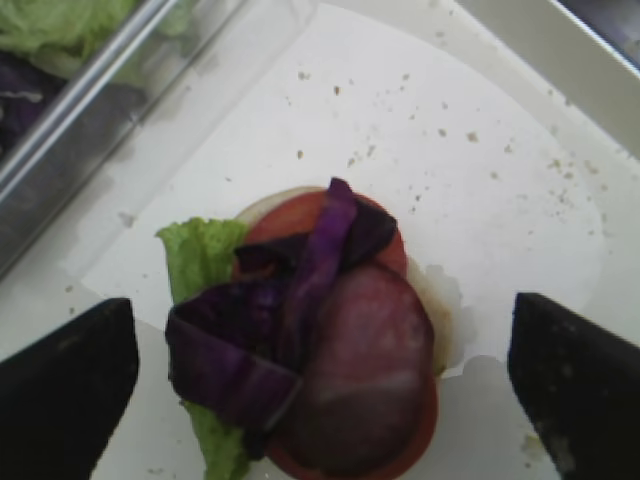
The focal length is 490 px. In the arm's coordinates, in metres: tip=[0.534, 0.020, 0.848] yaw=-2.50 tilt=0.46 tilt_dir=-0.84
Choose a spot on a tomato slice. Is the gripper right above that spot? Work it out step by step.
Tomato slice: at (385, 255)
Going straight down, the gripper lands at: (327, 318)
Offset right in the picture ≈ 0.019 m
Offset up in the picture ≈ 0.018 m
Picture right, in the arm's axes = (cos(yaw), sin(yaw)) = (cos(-2.50), sin(-2.50)) = (-0.801, -0.598)
Picture up, in the arm's axes = (-sin(yaw), cos(yaw)) = (0.598, -0.801)
Move = offset right * picture right + offset up * picture up = 0.019 * (-0.801, -0.598) + 0.018 * (0.598, -0.801) = (-0.004, -0.026) m
Target = tip + move = (0.534, 0.020) + (-0.004, -0.026) = (0.530, -0.006) m
Length of the move = sqrt((-0.004)^2 + (-0.026)^2) = 0.026 m
Lined up (within 0.02 m)? 0.026 >= 0.02, so no
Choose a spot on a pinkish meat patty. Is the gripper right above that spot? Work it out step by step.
Pinkish meat patty: at (365, 375)
Going straight down, the gripper lands at: (327, 318)
Offset right in the picture ≈ 0.011 m
Offset up in the picture ≈ -0.016 m
Picture right, in the arm's axes = (cos(yaw), sin(yaw)) = (cos(-2.50), sin(-2.50)) = (-0.801, -0.598)
Picture up, in the arm's axes = (-sin(yaw), cos(yaw)) = (0.598, -0.801)
Move = offset right * picture right + offset up * picture up = 0.011 * (-0.801, -0.598) + (-0.016) * (0.598, -0.801) = (-0.018, 0.006) m
Target = tip + move = (0.534, 0.020) + (-0.018, 0.006) = (0.516, 0.026) m
Length of the move = sqrt((-0.018)^2 + 0.006^2) = 0.019 m
Lined up (within 0.02 m)? 0.019 < 0.02, so yes
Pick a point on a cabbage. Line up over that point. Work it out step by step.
Cabbage: at (271, 320)
Going straight down, the gripper lands at: (327, 318)
Offset right in the picture ≈ -0.014 m
Offset up in the picture ≈ 0.001 m
Picture right, in the arm's axes = (cos(yaw), sin(yaw)) = (cos(-2.50), sin(-2.50)) = (-0.801, -0.598)
Picture up, in the arm's axes = (-sin(yaw), cos(yaw)) = (0.598, -0.801)
Move = offset right * picture right + offset up * picture up = -0.014 * (-0.801, -0.598) + 0.001 * (0.598, -0.801) = (0.012, 0.008) m
Target = tip + move = (0.534, 0.020) + (0.012, 0.008) = (0.546, 0.028) m
Length of the move = sqrt(0.012^2 + 0.008^2) = 0.014 m
Lined up before moving (within 0.02 m)? 0.014 < 0.02, so yes
